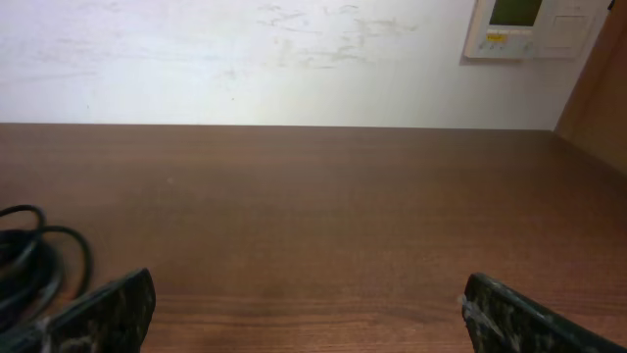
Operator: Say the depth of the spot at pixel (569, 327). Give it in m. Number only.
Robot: 0.062
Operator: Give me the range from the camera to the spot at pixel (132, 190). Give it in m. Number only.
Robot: 0.421
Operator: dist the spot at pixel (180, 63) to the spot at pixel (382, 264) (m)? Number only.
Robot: 0.470
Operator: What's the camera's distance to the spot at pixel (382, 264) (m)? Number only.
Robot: 0.328
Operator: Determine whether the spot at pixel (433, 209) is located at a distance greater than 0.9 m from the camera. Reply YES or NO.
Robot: NO
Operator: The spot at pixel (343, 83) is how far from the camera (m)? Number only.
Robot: 0.585
